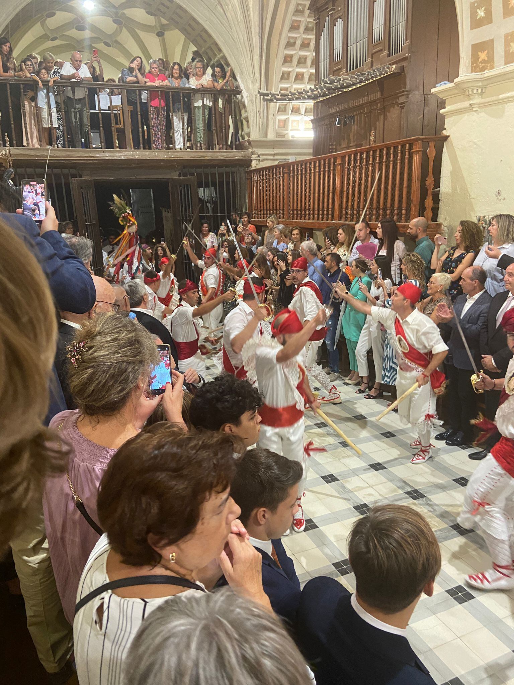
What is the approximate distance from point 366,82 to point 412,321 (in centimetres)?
636

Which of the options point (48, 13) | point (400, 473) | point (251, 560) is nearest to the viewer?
point (251, 560)

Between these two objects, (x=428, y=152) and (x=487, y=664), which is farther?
(x=428, y=152)

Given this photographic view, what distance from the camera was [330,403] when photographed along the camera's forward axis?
6020 millimetres

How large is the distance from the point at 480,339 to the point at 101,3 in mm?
15735

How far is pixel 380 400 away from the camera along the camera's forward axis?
600 centimetres

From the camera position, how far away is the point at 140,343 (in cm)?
181

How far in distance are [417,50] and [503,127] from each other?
2679 millimetres

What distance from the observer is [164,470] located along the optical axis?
1183 mm

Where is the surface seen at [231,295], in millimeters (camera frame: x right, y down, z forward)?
(-292, -529, 5332)

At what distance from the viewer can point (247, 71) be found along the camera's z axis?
12.7 m

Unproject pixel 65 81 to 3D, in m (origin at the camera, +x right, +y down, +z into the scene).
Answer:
(-4.50, -6.16, 11.16)

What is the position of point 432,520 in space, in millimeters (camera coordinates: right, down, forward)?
(1348, 1371, 3639)

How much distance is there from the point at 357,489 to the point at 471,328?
72.4 inches

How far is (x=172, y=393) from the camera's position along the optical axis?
216 centimetres

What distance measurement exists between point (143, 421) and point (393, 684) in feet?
3.86

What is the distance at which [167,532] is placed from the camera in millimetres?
1121

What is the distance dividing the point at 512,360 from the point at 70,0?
16613mm

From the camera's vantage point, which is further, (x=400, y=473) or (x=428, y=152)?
(x=428, y=152)

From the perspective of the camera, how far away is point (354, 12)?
9.19 meters

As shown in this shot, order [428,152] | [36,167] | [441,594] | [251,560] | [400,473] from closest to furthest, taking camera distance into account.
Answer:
1. [251,560]
2. [441,594]
3. [400,473]
4. [428,152]
5. [36,167]

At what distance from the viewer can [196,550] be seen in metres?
1.17

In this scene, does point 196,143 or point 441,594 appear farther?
point 196,143
